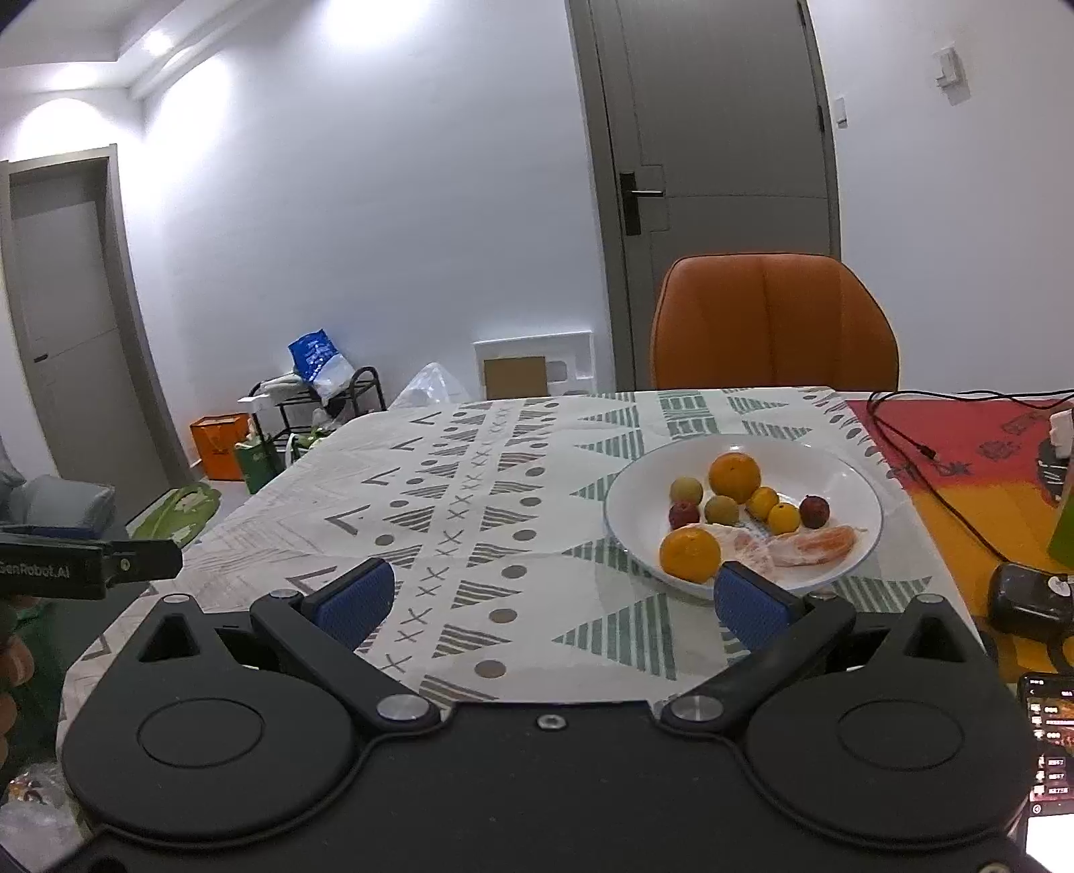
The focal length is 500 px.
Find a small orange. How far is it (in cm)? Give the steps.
Location: (688, 550)
Edges: (683, 579), (698, 527)
Size in pixels = √((698 - 683)² + (579 - 527)²) = 54 px
Physical size ≈ 3.4 cm
Depth = focal length · physical size / size in pixels = 500 · 3.4 / 54 = 31.5 cm
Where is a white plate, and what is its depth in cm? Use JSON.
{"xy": [799, 471], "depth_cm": 38.2}
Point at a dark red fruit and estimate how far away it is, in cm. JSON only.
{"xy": [684, 514], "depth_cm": 36.2}
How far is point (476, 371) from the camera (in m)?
1.964
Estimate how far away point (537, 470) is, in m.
0.487
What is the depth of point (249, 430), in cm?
213.6
